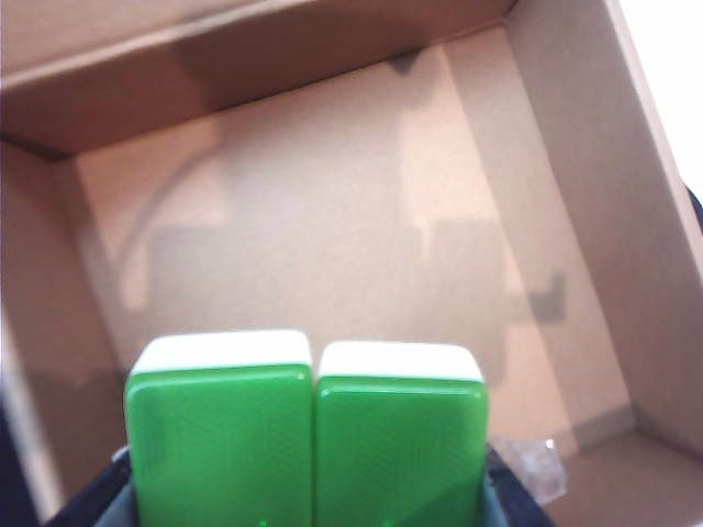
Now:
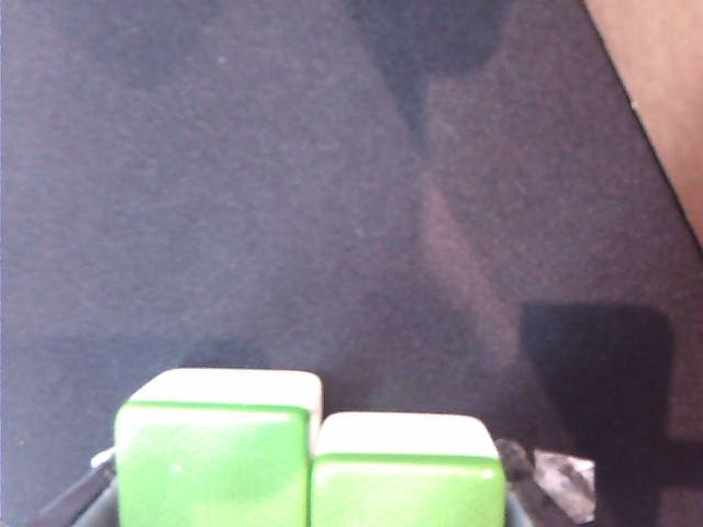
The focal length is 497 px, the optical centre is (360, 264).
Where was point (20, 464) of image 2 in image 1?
out of view
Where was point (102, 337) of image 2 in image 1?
out of view
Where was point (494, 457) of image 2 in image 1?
on the gripper
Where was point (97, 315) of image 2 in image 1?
out of view
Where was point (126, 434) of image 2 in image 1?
moved
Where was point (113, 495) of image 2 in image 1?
on the gripper
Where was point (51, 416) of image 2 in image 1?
out of view
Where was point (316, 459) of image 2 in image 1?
moved
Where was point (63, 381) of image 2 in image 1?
out of view
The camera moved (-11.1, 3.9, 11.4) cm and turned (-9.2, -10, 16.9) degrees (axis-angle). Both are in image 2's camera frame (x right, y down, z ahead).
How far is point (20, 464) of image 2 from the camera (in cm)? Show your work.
In image 1: out of view, so can't triangulate
Depth ≈ 10.8 cm
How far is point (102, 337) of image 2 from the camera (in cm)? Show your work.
In image 1: out of view, so can't triangulate
Depth ≈ 10.4 cm
